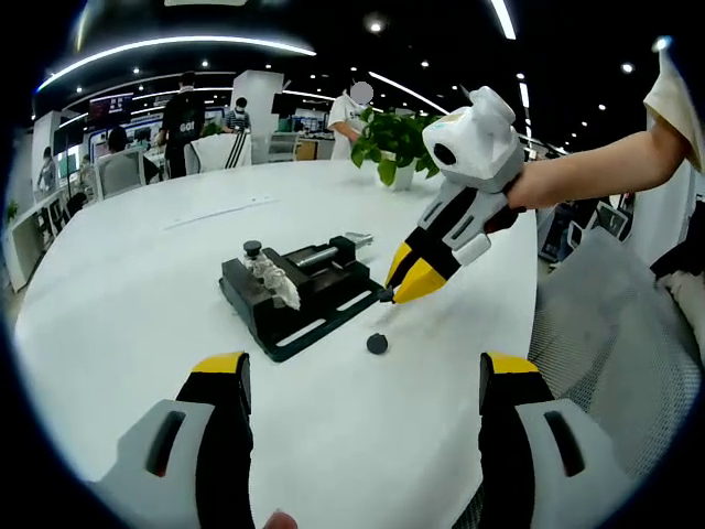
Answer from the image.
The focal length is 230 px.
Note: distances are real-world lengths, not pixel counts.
Distance from the point at (x=344, y=110) to the point at (x=245, y=417)? ~68.2 inches.
Report the depth value at the point at (x=226, y=267). ~8.1 inches.
How far is the point at (x=245, y=417) from where the picture was taken? ~2.6 inches.
Estimate the distance between the camera and the point at (x=557, y=309). ~9.3 inches.
The point at (x=505, y=174) closer than 10 inches to the lens? Reply YES or NO. YES.
What depth would a depth sensor at the camera report for the point at (x=344, y=110)? ~55.6 inches.
As seen in the photo, which lies farther from the camera: the point at (x=266, y=374) or the point at (x=481, y=319)? The point at (x=481, y=319).
